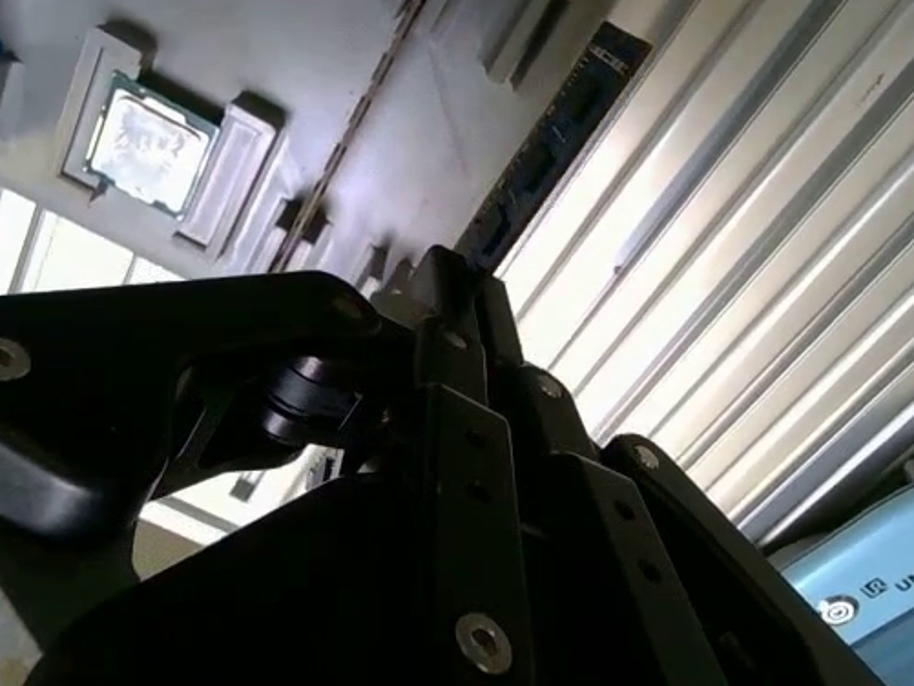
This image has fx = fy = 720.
* **the square silver processor chip at [152, 146] width (real) (mm):** 36
* **the square silver processor chip at [152, 146] observed depth (mm):** 238
